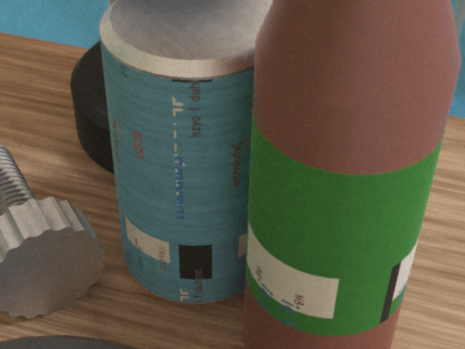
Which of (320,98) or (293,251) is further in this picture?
(293,251)

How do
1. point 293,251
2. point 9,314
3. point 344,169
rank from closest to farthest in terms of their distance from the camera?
point 344,169 < point 293,251 < point 9,314

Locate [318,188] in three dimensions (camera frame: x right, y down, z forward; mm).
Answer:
(25, 4, 233)

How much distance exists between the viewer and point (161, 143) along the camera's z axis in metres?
0.277

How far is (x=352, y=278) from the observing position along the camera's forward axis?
0.257 m

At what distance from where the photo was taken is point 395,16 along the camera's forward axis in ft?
0.666

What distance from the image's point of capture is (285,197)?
24.3 cm

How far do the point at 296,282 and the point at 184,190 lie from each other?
55 mm

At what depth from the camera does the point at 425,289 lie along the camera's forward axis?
346 mm

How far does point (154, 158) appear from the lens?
0.283 meters

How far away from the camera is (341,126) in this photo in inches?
8.53

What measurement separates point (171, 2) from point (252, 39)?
37mm

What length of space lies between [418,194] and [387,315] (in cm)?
5.8

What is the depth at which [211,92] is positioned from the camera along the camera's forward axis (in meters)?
0.261

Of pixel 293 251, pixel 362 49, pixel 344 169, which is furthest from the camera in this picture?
pixel 293 251

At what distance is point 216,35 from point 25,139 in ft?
0.602

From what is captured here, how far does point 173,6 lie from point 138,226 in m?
0.087

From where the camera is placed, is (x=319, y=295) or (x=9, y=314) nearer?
(x=319, y=295)

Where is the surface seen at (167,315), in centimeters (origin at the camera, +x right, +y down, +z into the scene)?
(-2.7, 5.9, 33.3)

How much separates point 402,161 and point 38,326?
0.175m

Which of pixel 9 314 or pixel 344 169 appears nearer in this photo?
pixel 344 169

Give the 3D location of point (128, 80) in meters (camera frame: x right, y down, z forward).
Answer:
(-0.035, -0.031, 0.266)

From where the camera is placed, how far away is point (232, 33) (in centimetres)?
26.9
